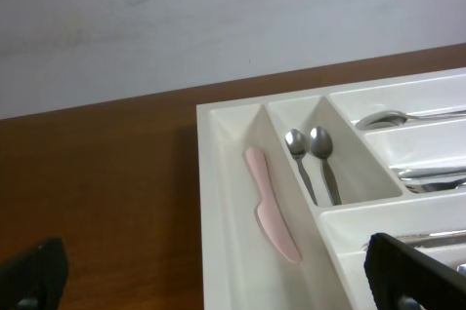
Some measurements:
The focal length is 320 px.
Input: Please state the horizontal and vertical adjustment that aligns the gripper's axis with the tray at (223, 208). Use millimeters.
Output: 4 mm to the right, 116 mm down
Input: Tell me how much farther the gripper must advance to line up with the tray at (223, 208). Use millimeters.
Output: Around 168 mm
